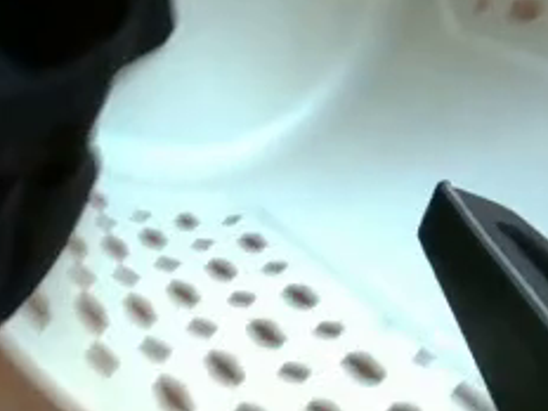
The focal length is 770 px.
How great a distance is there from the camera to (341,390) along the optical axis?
1.071ft

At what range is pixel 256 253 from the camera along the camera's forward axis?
422 millimetres

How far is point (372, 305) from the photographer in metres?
0.391

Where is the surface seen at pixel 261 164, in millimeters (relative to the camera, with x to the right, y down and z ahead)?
(-10, -27, 517)

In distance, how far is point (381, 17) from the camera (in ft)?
1.774

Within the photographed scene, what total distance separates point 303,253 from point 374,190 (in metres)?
0.067

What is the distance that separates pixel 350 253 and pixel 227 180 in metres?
0.111

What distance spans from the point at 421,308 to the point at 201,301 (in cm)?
10.3

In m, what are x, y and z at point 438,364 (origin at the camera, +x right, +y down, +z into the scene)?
(0.068, 0.069, 0.352)

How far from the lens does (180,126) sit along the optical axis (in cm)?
51.2

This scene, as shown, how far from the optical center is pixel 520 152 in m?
0.455

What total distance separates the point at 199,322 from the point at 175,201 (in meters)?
0.142

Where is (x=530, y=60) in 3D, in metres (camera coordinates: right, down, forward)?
(0.142, -0.083, 0.490)

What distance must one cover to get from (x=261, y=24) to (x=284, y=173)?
10.0 centimetres

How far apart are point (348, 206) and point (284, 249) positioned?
0.175 ft

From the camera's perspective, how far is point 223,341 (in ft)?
1.099

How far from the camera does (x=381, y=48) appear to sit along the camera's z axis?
54.2 cm

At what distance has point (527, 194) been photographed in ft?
1.417
